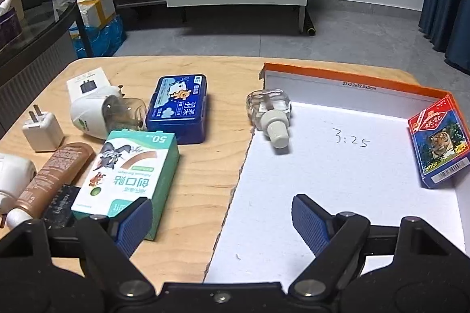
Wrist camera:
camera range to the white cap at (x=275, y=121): 29 centimetres
